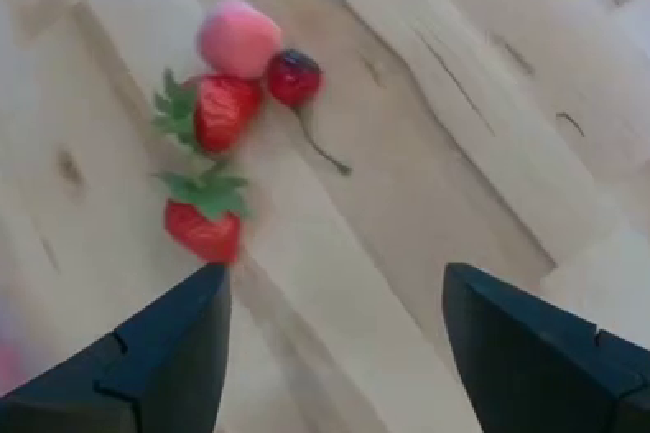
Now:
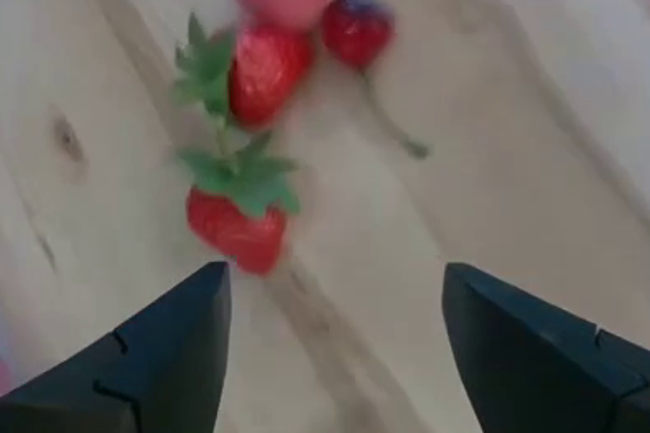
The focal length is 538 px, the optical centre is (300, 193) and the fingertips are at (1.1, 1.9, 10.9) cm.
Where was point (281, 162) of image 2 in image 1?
[236, 179]
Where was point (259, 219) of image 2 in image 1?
[219, 222]
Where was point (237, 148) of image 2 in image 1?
[203, 170]
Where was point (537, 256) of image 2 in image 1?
[434, 248]
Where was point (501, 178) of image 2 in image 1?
[406, 189]
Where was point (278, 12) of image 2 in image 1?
[233, 66]
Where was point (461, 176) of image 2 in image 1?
[376, 189]
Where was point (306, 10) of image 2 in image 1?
[255, 64]
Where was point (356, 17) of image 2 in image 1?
[294, 70]
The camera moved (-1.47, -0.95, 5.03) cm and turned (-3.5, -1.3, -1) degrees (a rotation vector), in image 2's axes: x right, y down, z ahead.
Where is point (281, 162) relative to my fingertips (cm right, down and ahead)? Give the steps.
Match in image 1: (236, 179)
Lens distortion: small
With the camera's turn undone = (236, 179) rotated by (3.5, 1.3, 1) degrees = (249, 145)
Parallax in x = 249 - 281 = -32 px
Pixels from centre = 249 - 300 = -51 px
Depth = (focal length * move right - pixels from centre * move ahead) / parallax = (538 * (-1.47) - (-51) * 5.03) / (-32) = (-790.86 - (-256.53)) / (-32) = -534.33 / (-32) = 16.7 cm
Right of the camera = (x - centre x) * depth / focal length = (281 - 300) * 16.7 / 538 = -0.6 cm
Down from the camera = (y - centre y) * depth / focal length = (162 - 193) * 16.7 / 538 = -1.0 cm
Offset = (right, down, depth) - fingertips = (-0.6, -1.0, 16.7) - (1.1, 1.9, 10.9) = (-1.7, -2.9, 5.8) cm
Is that point where the fingertips would close? no
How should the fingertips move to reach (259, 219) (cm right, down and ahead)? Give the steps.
Match in image 1: (219, 222)
Lens distortion: small
With the camera's turn undone = (219, 222) rotated by (3.5, 1.3, 1) degrees = (231, 188)
Parallax in y = 188 - 219 = -31 px
Pixels from centre = 188 - 193 = -5 px
Depth = (focal length * move down - pixels from centre * move ahead) / parallax = (538 * (-0.95) - (-5) * 5.03) / (-31) = (-511.1 - (-25.15)) / (-31) = -485.95 / (-31) = 15.7 cm
Right of the camera = (x - centre x) * depth / focal length = (259 - 300) * 15.7 / 538 = -1.2 cm
Down from the camera = (y - centre y) * depth / focal length = (219 - 193) * 15.7 / 538 = 0.8 cm
Offset = (right, down, depth) - fingertips = (-1.2, 0.8, 15.7) - (1.1, 1.9, 10.9) = (-2.3, -1.1, 4.8) cm
Is that point where the fingertips would close? no
